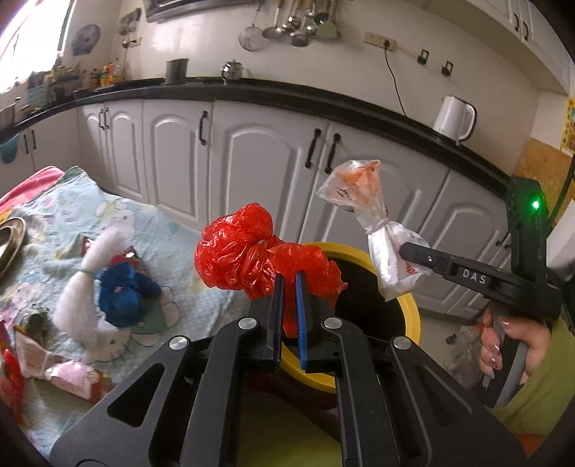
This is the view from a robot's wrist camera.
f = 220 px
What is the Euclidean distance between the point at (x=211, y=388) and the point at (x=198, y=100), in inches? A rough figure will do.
32 inches

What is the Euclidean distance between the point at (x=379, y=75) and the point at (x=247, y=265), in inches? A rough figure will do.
46 inches

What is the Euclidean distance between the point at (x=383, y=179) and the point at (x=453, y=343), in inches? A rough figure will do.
36 inches

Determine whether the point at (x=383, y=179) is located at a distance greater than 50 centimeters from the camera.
Yes

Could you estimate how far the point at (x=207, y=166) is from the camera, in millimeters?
781 millimeters

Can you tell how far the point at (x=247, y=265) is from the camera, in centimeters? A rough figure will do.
14 centimeters

